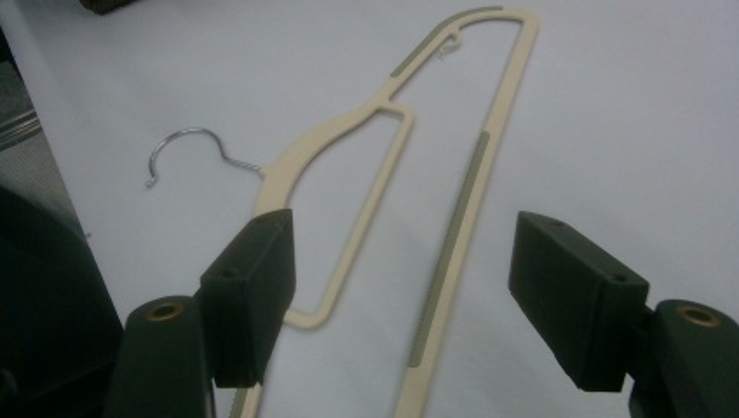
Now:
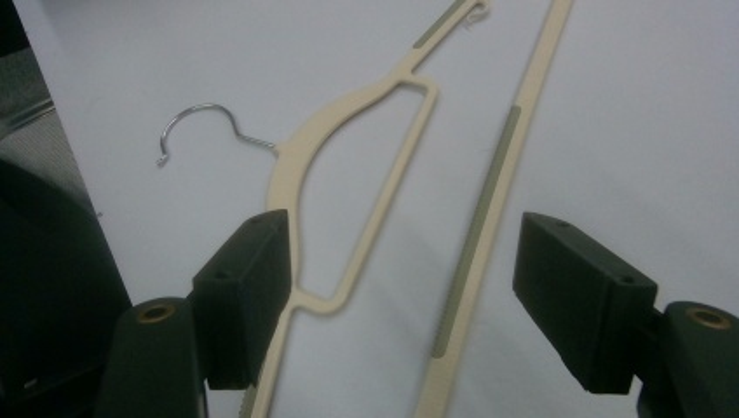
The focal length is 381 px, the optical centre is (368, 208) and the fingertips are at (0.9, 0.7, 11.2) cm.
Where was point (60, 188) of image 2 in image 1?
[46, 209]
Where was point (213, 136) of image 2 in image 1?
[200, 159]
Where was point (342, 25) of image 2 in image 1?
[324, 54]
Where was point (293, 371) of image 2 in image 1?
[278, 384]
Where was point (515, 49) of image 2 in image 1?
[484, 79]
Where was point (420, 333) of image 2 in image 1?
[398, 345]
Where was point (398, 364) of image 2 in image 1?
[377, 374]
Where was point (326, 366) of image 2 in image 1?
[310, 377]
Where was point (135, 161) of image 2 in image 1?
[123, 182]
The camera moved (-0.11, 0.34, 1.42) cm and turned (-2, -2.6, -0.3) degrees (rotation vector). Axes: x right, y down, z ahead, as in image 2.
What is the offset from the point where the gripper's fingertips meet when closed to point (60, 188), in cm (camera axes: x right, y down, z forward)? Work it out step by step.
Match in image 1: (46, 209)
Lens distortion: small, but the point shifts too little to triangulate reliably
Estimated depth: about 24.7 cm
Right of the camera: about -20.3 cm
Down from the camera: about -1.3 cm
Offset = (right, down, depth) - fingertips = (-20.3, -1.3, 24.7) - (0.9, 0.7, 11.2) = (-21.2, -2.0, 13.5) cm
Between the fingers? no
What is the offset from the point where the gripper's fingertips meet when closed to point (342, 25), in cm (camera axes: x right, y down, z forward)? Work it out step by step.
Match in image 1: (324, 54)
Lens distortion: small
Without the rotation = (324, 54) rotated by (2, 2.6, 0.3) degrees = (342, 39)
Parallax in y = 39 - 25 = 14 px
Pixels from centre = 39 - 208 = -169 px
Depth = (focal length * move down - pixels from centre * move ahead) / parallax = (381 * 0.34 - (-169) * 1.42) / 14 = (129.54 - (-239.98)) / 14 = 369.52 / 14 = 26.4 cm
Right of the camera = (x - centre x) * depth / focal length = (342 - 368) * 26.4 / 381 = -1.8 cm
Down from the camera = (y - centre y) * depth / focal length = (25 - 208) * 26.4 / 381 = -12.7 cm
Offset = (right, down, depth) - fingertips = (-1.8, -12.7, 26.4) - (0.9, 0.7, 11.2) = (-2.7, -13.4, 15.2) cm
Between the fingers? no
